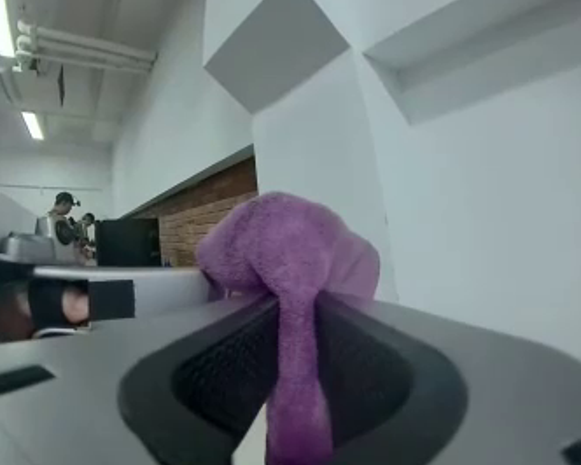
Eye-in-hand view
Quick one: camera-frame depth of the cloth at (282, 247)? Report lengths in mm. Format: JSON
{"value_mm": 113}
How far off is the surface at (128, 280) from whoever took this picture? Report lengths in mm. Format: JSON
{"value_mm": 113}
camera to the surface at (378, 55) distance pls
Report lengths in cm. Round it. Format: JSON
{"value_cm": 48}
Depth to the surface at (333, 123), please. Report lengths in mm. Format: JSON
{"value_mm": 520}
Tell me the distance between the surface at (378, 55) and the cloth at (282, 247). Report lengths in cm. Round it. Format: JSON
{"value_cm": 57}
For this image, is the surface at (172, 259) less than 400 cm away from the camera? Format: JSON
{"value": true}
